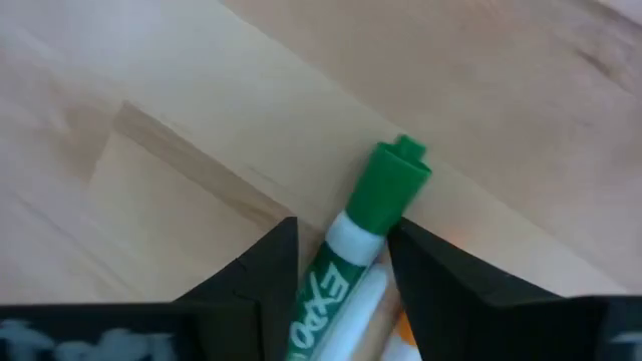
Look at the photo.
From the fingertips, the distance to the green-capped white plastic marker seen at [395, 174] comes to 3 cm.
